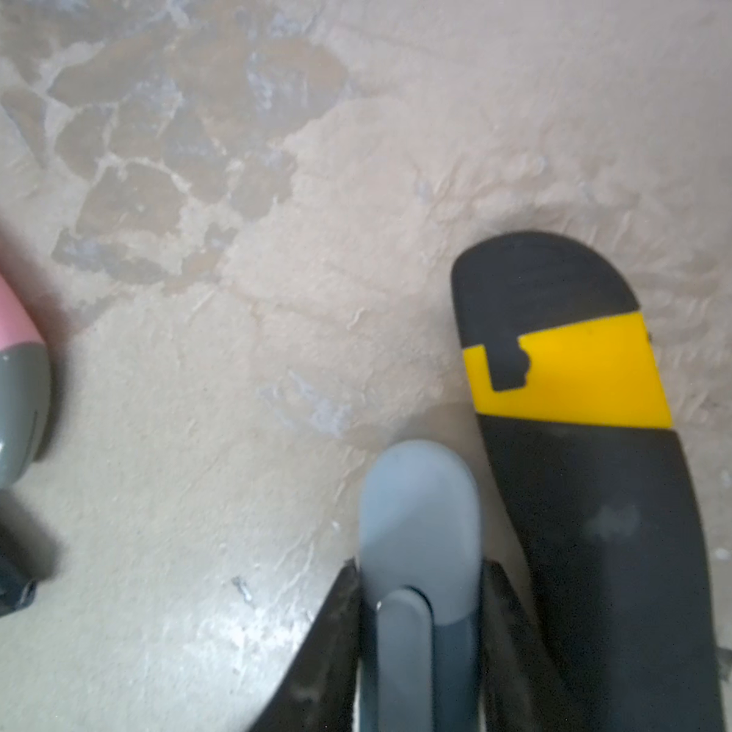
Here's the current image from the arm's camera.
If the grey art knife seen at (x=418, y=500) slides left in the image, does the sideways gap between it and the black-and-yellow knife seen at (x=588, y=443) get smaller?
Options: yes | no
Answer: no
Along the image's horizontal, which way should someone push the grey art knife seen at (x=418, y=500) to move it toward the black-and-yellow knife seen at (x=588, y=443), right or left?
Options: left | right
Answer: right
